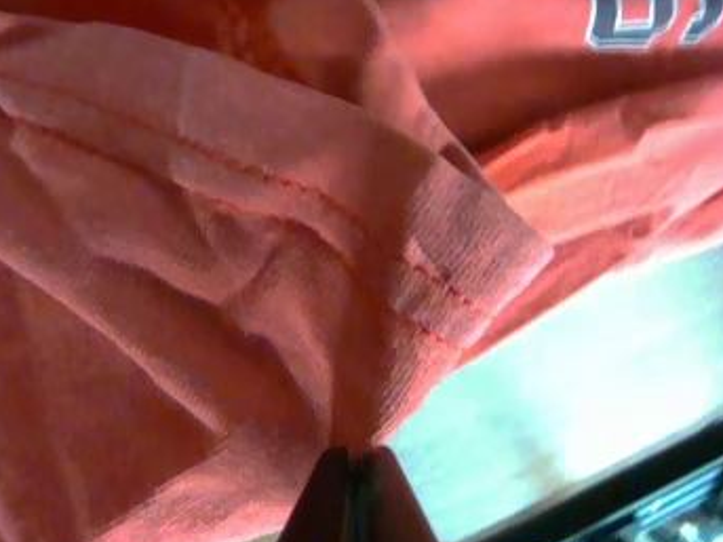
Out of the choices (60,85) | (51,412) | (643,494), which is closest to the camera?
(60,85)

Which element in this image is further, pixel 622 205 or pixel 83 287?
pixel 622 205

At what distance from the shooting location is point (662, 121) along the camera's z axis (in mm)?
210

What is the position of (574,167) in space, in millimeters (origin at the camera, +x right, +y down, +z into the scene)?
(64, -31, 204)

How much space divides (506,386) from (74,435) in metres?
0.22

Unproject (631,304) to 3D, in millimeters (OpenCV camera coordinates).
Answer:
(131, 16, 333)

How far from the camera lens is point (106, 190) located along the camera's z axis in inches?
5.27

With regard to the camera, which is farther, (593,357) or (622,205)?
(593,357)

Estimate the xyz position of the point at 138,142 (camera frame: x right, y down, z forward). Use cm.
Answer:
(-4.3, -2.5, 13.0)

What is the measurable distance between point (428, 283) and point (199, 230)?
1.88 inches

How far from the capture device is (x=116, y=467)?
15.6 centimetres

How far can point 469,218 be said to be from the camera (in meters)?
0.12

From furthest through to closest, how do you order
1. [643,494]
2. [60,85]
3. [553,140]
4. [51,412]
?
[643,494]
[553,140]
[51,412]
[60,85]

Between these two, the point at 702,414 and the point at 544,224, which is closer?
the point at 544,224

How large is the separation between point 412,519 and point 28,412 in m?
0.12

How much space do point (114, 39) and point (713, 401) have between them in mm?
450

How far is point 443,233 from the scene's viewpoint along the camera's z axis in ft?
0.39

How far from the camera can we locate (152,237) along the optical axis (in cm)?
13.5

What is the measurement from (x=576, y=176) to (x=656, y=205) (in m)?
0.05

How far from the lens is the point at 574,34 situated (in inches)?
7.67

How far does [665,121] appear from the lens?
21.1 cm

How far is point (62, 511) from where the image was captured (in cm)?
15.8
